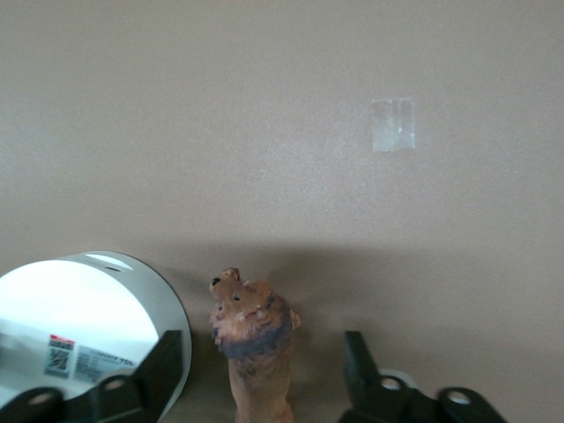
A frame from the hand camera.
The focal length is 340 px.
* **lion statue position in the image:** <254, 338>
